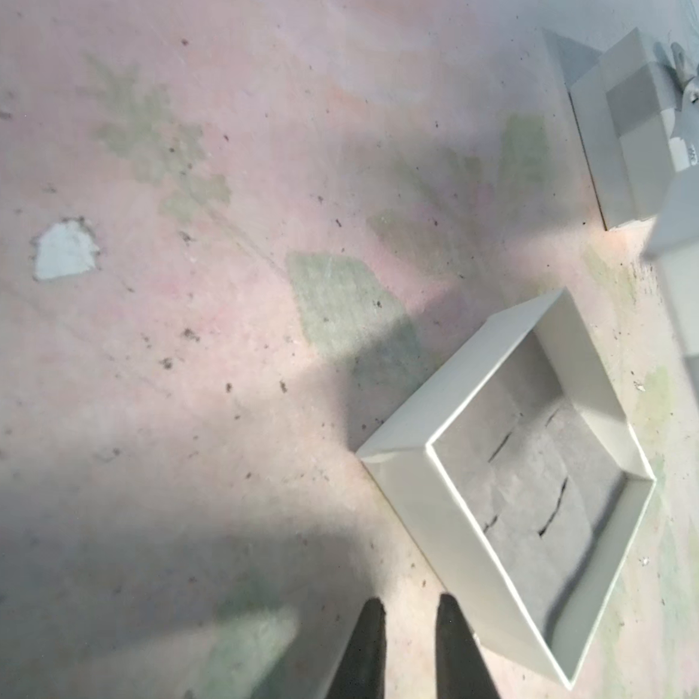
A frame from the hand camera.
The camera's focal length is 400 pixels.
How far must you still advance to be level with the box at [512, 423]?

53 mm.

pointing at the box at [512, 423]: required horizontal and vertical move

35 mm right, 12 mm up.

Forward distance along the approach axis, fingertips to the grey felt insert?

47 mm.

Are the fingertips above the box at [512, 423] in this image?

No.

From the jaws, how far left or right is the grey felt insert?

42 mm right.

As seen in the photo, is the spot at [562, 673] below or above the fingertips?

Below.

